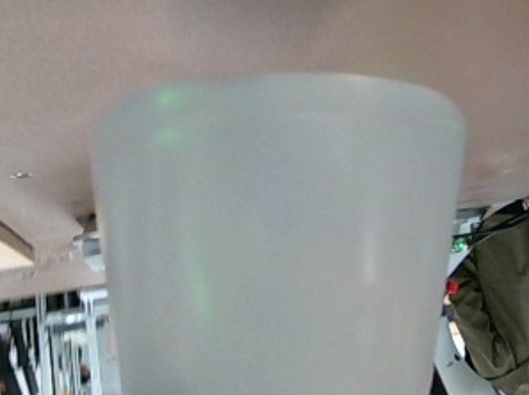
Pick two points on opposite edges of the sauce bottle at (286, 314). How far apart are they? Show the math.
Real size ≈ 5.6 cm
Endpoints: (111, 314), (439, 314)
Apparent size = 439 - 111 = 328 px
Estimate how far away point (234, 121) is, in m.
0.103
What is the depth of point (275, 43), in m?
0.266
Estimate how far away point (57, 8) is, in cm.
20.6
